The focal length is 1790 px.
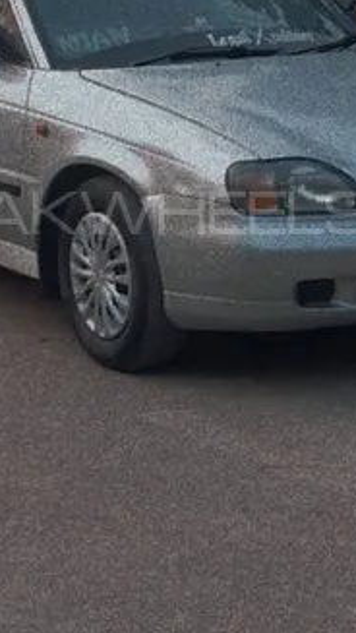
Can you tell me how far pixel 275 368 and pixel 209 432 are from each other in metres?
0.78

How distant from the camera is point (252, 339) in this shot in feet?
22.3

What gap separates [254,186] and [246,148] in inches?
5.3

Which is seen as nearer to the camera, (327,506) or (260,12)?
(327,506)

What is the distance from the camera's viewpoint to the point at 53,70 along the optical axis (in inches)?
261

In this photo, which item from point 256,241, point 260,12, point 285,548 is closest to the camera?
point 285,548

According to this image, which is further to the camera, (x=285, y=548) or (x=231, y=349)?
(x=231, y=349)

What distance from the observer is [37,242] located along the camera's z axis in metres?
6.67

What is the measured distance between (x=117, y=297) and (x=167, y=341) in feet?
0.83

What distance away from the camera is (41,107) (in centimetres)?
657

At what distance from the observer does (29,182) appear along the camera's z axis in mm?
6631

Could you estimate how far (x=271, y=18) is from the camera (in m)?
7.18

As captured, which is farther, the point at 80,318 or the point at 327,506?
the point at 80,318

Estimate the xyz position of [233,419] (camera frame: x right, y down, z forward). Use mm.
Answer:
(179, 332, 5839)

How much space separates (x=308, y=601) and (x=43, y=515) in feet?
3.03

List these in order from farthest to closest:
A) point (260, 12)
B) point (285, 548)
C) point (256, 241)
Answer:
point (260, 12) > point (256, 241) > point (285, 548)

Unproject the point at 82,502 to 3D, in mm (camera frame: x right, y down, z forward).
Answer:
(-269, 522, 5108)

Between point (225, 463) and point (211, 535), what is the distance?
1.91 ft

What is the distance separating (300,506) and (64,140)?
1965 mm

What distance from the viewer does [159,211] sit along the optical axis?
605 centimetres

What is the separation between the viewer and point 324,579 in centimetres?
453

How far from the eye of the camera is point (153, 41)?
22.2 feet

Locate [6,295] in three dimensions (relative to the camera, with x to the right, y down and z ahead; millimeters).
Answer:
(-723, -91, 7617)
